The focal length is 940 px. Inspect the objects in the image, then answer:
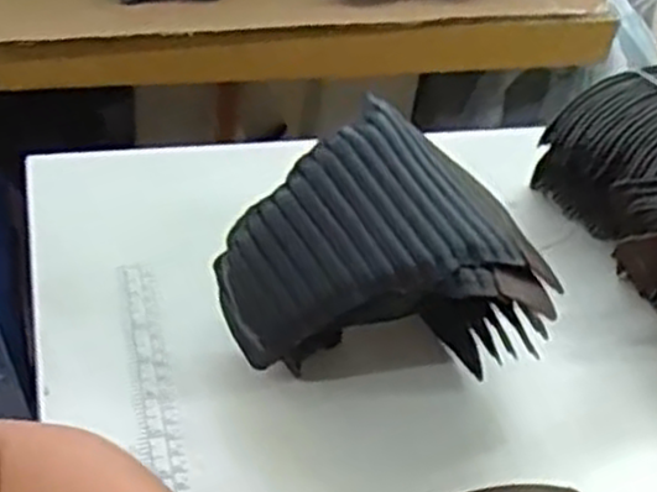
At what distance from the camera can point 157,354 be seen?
51.7cm

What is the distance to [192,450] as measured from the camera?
48.1 centimetres

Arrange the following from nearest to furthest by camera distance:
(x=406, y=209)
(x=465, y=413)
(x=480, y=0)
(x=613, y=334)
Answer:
(x=406, y=209), (x=465, y=413), (x=613, y=334), (x=480, y=0)

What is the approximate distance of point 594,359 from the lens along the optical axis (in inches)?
21.53

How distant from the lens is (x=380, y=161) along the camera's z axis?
0.473 m

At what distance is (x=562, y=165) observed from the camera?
2.004ft

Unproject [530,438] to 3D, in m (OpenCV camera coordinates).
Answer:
(0.107, 0.102, 0.500)

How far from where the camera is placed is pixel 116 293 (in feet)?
1.802

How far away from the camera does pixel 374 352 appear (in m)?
0.531

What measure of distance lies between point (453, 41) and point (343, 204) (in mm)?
383

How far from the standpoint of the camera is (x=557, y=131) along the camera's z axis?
0.615 metres

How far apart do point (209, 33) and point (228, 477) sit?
1.261 ft

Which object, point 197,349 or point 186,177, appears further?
point 186,177

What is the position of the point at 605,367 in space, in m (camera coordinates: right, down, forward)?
(0.161, 0.071, 0.545)

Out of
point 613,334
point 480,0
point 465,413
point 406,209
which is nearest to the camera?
point 406,209

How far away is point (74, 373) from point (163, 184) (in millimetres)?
156

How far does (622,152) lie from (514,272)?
167 mm

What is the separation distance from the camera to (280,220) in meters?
0.463

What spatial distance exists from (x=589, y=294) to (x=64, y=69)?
43.3 centimetres

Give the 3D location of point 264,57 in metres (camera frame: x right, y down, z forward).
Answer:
(-0.052, -0.153, 0.760)

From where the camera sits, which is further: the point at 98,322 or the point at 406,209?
the point at 98,322

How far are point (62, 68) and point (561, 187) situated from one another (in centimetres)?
39.3

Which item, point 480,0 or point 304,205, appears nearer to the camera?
point 304,205
